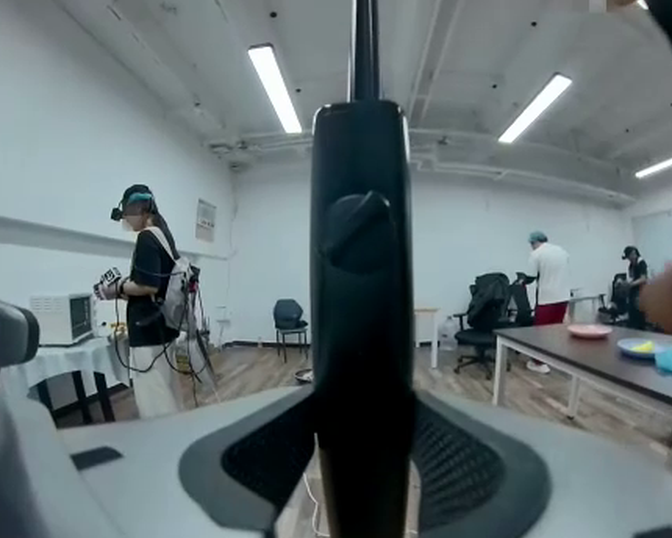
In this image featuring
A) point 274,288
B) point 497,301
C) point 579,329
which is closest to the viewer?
point 579,329

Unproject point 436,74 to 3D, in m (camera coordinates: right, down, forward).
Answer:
(1.034, -2.156, 2.002)

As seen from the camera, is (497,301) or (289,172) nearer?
(497,301)

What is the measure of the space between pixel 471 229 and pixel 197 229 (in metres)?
3.996

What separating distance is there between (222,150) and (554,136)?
211.42 inches

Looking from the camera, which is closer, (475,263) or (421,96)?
(421,96)

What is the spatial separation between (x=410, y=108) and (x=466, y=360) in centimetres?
324.1

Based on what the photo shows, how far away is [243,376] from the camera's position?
8.163 feet

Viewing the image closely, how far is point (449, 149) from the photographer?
3.144 metres

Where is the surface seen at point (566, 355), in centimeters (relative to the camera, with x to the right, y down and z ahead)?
(98.3, 38.0, 69.6)

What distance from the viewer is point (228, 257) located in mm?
3782

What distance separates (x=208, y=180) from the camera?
3.170 m

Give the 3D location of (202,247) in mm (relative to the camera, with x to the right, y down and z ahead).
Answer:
(-1872, -295, 3131)

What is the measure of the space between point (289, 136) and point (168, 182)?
1.714 m

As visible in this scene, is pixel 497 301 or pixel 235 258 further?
pixel 235 258

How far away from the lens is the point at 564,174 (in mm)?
2872

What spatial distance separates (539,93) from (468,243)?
2.306 m

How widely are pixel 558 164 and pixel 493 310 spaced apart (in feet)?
10.586

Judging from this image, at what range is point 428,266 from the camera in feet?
10.977

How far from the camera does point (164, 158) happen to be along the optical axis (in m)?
2.323

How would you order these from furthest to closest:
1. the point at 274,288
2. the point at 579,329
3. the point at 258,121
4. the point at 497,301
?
the point at 274,288, the point at 258,121, the point at 497,301, the point at 579,329

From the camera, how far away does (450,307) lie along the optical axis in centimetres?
327.9

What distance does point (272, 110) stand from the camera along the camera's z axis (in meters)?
2.734
